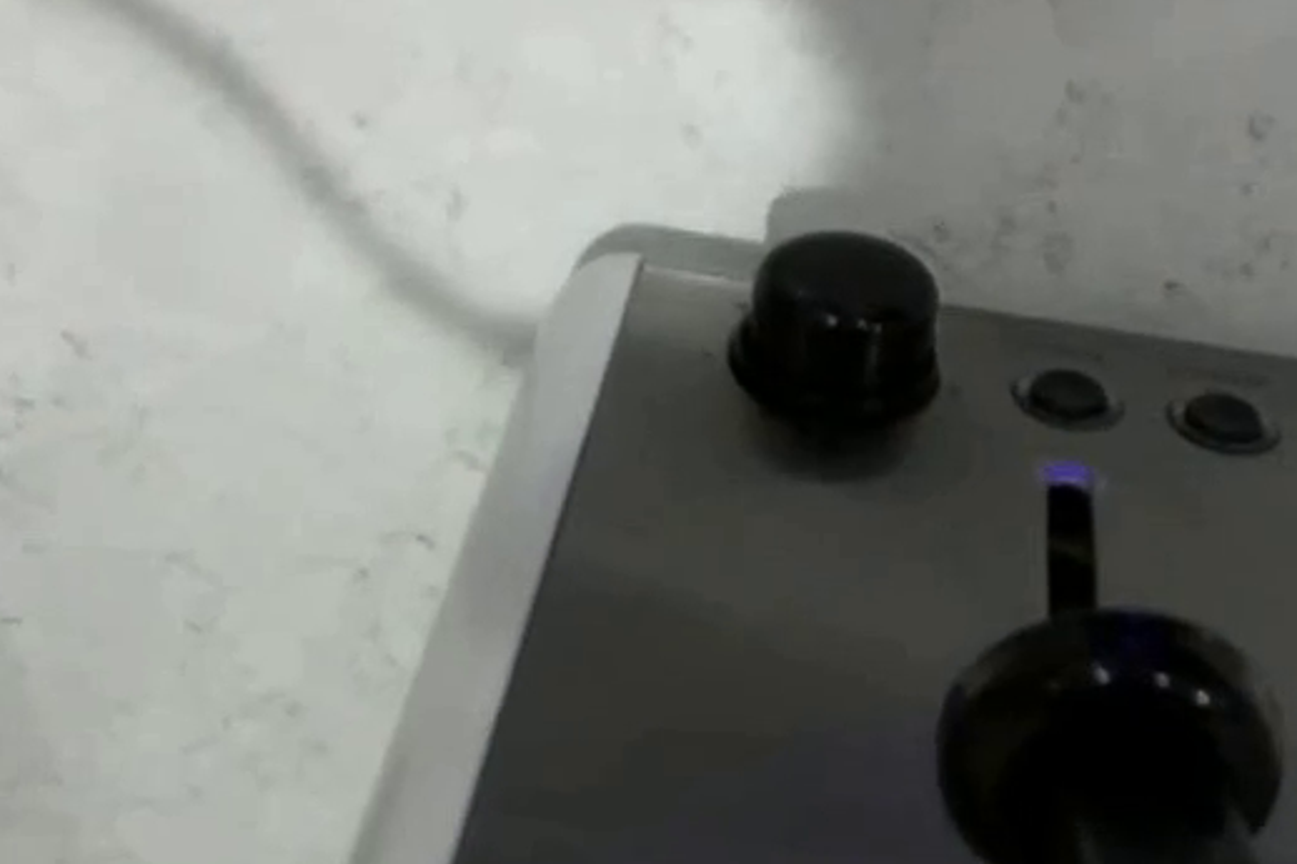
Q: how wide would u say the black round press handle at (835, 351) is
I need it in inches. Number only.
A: 1
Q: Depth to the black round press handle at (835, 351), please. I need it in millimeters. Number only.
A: 245
